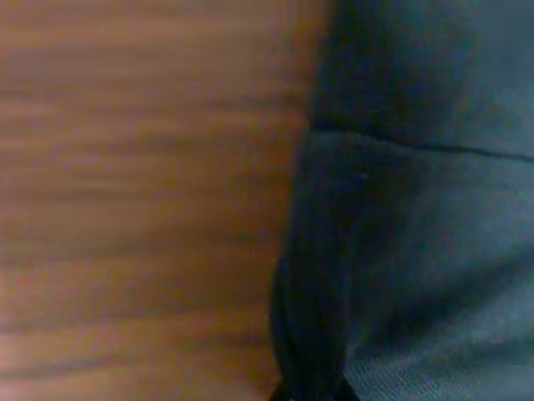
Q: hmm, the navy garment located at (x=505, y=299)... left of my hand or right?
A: Looks like right.
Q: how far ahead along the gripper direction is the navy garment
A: 18 mm forward.
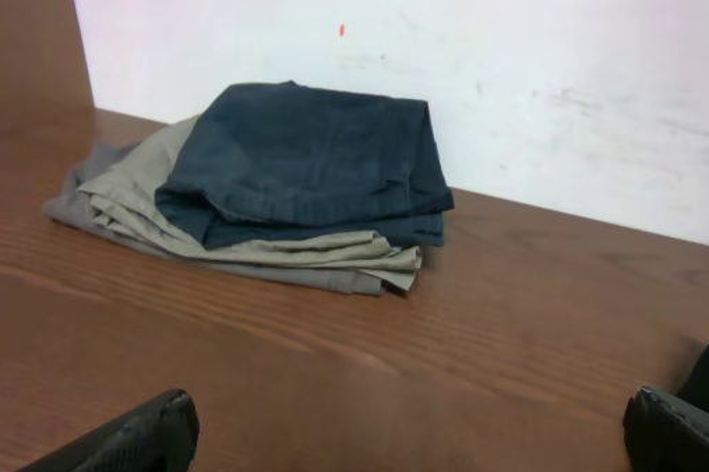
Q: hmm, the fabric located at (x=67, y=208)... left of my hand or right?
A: Looks like left.
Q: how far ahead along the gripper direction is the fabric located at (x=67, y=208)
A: 285 mm forward.
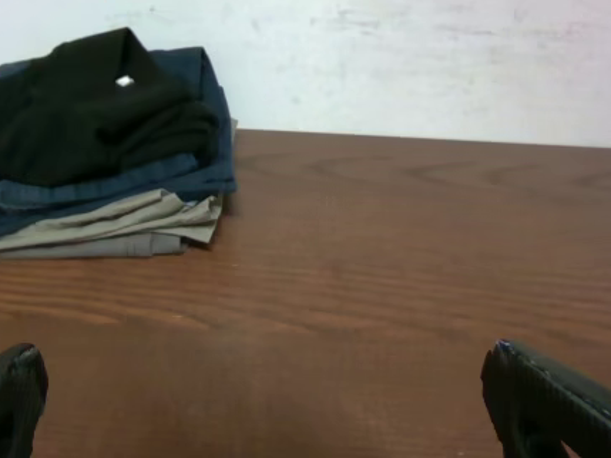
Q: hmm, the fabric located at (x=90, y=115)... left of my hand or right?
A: Looks like left.
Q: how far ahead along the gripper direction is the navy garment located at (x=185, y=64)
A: 434 mm forward.
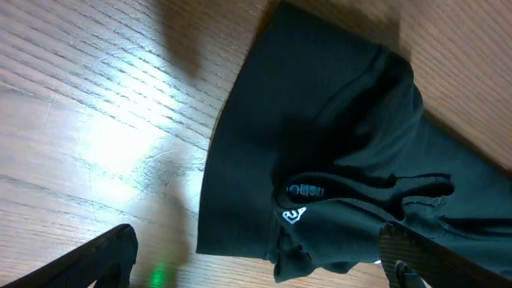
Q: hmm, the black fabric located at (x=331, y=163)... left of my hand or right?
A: Looks like right.
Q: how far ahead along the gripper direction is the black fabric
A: 79 mm forward.
